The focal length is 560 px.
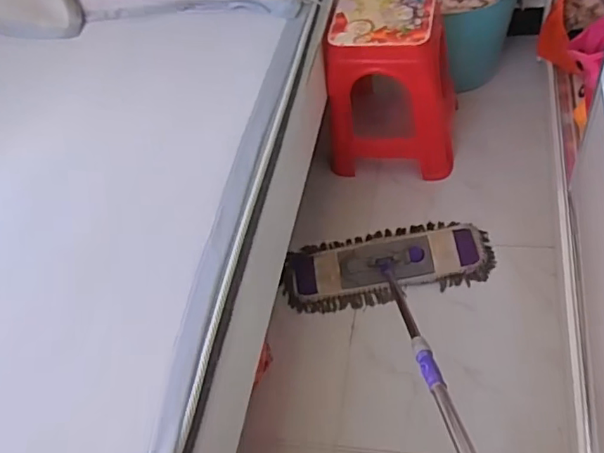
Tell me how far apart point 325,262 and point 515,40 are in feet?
3.601

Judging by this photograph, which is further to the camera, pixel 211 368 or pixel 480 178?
pixel 480 178

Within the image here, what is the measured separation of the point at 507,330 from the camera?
1.382 metres

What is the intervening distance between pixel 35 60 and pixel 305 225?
90.6 cm

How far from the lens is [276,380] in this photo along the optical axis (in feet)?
4.890

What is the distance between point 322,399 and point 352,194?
0.636m

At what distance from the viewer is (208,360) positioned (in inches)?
39.13

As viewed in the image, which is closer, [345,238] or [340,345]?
[340,345]

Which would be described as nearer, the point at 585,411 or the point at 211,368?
the point at 211,368

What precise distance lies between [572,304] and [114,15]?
59.89 inches

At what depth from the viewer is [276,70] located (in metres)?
1.410

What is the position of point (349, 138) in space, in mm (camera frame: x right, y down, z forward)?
(153, -263, 1668)

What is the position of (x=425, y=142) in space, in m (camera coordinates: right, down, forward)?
(0.384, -0.255, 1.671)

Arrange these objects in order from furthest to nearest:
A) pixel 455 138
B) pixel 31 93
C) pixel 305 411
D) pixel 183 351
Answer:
pixel 455 138, pixel 31 93, pixel 305 411, pixel 183 351

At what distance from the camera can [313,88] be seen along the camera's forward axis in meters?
1.499

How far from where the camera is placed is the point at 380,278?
155.0 centimetres

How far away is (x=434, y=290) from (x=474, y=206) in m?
0.320

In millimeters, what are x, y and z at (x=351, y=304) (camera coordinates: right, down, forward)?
(148, 223, 1551)

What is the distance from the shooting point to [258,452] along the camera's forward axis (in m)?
1.376

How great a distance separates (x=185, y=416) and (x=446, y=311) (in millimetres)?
789

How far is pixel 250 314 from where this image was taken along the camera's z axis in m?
1.161

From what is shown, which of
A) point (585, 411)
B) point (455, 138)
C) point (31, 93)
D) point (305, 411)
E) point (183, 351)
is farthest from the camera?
point (455, 138)

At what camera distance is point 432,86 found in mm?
1526
